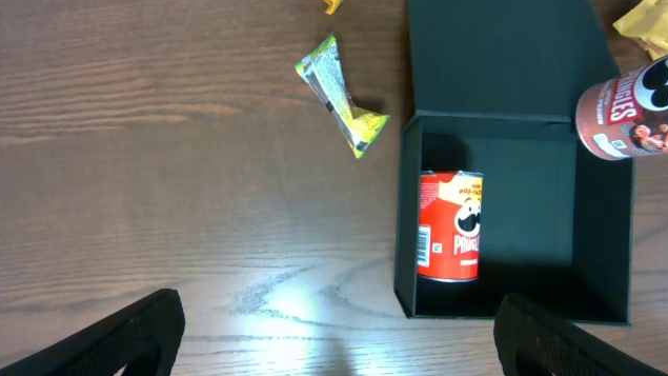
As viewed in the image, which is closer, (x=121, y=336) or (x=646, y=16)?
(x=121, y=336)

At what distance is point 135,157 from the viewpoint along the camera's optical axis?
1.278 feet

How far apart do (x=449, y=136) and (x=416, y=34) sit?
4.50 inches

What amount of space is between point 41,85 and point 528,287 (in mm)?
597

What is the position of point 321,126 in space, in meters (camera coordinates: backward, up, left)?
(-0.385, 0.068, 0.014)

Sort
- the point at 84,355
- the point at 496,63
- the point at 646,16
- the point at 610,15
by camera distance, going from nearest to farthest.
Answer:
the point at 84,355
the point at 496,63
the point at 646,16
the point at 610,15

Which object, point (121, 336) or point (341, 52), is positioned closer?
point (121, 336)

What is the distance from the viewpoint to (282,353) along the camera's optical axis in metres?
0.386

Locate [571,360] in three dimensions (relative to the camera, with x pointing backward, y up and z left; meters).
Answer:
(-0.065, -0.033, -0.046)

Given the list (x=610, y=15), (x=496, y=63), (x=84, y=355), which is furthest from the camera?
(x=610, y=15)

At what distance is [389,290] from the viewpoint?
1.255 feet

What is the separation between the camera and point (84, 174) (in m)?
0.391

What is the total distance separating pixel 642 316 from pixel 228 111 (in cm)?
51.8

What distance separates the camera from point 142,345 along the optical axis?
0.078 m

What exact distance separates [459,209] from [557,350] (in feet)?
0.822

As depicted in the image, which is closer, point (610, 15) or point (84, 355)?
point (84, 355)

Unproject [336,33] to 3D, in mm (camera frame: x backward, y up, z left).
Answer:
(-384, 174, -3)

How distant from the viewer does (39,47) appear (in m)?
0.393

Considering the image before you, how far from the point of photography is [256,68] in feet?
1.268

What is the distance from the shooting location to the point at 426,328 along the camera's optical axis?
15.02 inches

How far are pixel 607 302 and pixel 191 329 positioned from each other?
42.8 centimetres

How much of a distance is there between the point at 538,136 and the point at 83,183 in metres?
0.507

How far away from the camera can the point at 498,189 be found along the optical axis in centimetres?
37.7
